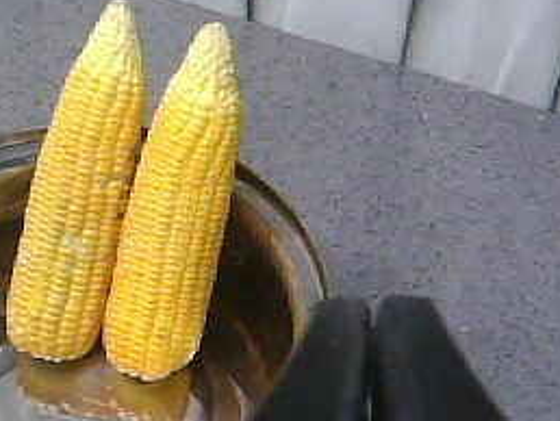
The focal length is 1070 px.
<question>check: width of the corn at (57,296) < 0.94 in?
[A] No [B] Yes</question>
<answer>[A] No</answer>
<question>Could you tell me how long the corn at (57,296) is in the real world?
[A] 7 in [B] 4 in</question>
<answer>[A] 7 in</answer>
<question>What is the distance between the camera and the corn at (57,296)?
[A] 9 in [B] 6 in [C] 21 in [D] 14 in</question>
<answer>[C] 21 in</answer>
